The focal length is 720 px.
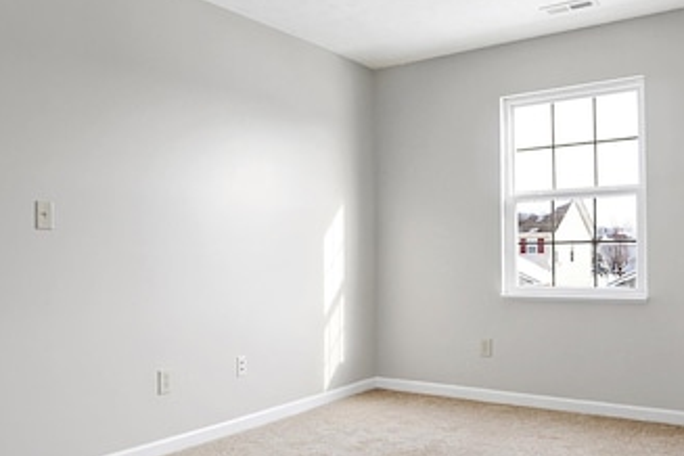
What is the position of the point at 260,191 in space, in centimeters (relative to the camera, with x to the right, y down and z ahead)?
(-52, -23, 453)

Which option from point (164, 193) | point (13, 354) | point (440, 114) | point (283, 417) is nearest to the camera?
point (13, 354)

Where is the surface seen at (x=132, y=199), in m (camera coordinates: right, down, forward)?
(-1.07, -0.14, 3.59)

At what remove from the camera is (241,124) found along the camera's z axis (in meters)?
4.39

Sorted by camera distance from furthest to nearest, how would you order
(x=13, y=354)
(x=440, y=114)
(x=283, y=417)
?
1. (x=440, y=114)
2. (x=283, y=417)
3. (x=13, y=354)

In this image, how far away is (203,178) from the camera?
4069 mm

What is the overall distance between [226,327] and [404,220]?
1.93 metres

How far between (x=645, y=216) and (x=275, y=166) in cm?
233

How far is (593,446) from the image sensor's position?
4.00m

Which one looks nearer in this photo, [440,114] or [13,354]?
[13,354]

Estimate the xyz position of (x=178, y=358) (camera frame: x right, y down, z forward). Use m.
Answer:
(-0.89, 0.71, 3.84)

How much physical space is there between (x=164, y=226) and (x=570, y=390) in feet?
9.49

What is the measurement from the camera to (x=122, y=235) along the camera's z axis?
352 centimetres

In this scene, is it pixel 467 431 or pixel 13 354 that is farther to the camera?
pixel 467 431

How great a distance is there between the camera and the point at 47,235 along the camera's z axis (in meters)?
3.15

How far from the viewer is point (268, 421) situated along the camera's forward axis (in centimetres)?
445

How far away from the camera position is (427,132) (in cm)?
552

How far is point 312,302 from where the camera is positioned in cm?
499

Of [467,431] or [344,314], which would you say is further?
[344,314]

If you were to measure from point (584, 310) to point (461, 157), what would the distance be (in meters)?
1.36

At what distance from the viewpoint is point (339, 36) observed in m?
4.94

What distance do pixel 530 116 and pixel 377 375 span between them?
2238 mm

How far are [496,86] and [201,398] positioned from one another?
2977 mm
